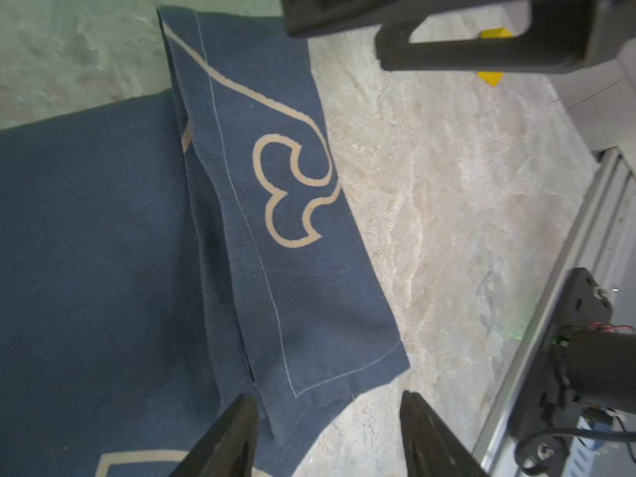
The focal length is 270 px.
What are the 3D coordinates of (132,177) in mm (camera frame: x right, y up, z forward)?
(-102, 31, 155)

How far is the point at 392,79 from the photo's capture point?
0.24m

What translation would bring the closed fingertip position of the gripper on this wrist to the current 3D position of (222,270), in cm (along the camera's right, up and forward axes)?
(-5.9, 3.5, 6.0)

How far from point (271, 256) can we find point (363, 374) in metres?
0.10

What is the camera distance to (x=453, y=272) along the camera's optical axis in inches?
9.03

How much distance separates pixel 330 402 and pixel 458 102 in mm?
279

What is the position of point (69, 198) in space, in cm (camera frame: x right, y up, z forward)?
(-12.6, 1.9, 14.5)

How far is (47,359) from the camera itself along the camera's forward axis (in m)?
0.13

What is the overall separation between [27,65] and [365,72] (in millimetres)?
211

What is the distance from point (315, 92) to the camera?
196 mm

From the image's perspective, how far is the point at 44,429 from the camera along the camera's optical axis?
0.13 meters

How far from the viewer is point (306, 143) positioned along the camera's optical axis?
18.5 centimetres

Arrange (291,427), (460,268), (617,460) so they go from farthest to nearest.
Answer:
(617,460), (460,268), (291,427)

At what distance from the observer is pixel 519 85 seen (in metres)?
0.30

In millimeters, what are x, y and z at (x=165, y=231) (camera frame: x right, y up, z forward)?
(-84, 3, 154)

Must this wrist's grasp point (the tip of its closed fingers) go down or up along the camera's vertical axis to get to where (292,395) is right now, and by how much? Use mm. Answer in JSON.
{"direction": "down", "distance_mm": 35}

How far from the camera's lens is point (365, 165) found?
214mm

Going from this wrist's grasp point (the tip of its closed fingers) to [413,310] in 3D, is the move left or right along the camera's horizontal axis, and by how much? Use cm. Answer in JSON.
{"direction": "right", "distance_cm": 7.1}

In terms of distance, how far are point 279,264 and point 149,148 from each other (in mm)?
96

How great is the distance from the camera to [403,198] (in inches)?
8.75

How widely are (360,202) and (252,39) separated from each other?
4.89 inches

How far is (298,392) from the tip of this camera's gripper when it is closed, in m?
0.08

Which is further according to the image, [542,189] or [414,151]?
[542,189]

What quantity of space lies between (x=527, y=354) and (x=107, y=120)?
368 millimetres

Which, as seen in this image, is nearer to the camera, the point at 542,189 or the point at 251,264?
the point at 251,264

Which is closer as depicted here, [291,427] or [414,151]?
[291,427]

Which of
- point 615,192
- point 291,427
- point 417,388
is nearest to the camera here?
point 291,427
